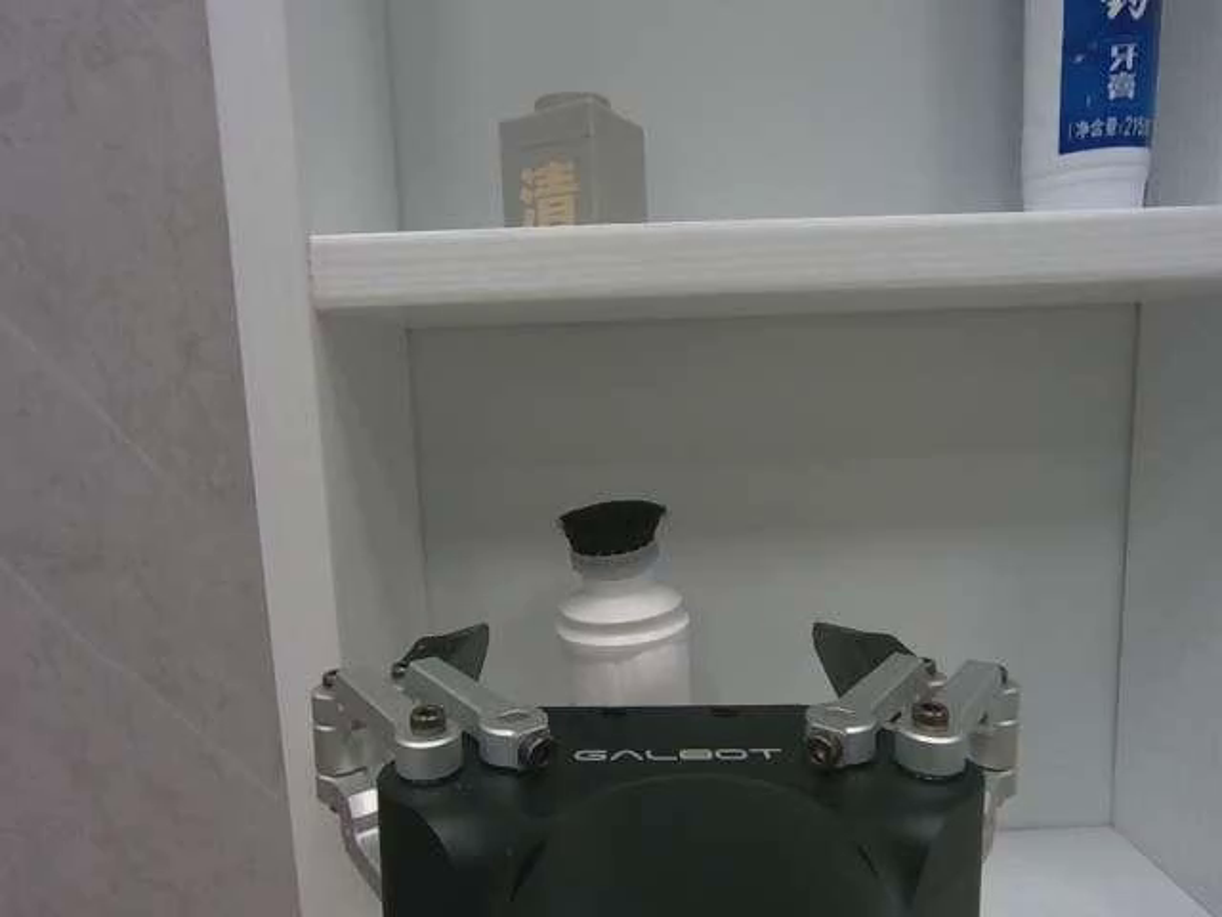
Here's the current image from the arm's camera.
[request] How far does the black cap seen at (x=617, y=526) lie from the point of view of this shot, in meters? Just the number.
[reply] 0.216
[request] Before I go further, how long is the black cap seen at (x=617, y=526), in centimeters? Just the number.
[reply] 2.8
